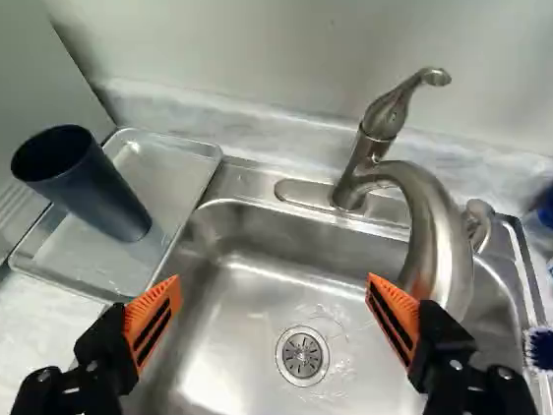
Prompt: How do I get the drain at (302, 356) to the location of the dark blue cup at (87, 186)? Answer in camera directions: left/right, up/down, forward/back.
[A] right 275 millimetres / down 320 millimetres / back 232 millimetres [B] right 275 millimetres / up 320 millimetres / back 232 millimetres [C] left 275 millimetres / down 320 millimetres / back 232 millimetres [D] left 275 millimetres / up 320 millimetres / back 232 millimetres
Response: [D]

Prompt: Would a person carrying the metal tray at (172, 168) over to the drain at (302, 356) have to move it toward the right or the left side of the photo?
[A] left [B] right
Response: [B]

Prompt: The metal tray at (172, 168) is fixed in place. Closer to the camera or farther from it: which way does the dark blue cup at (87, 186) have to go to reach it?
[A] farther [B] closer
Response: [A]

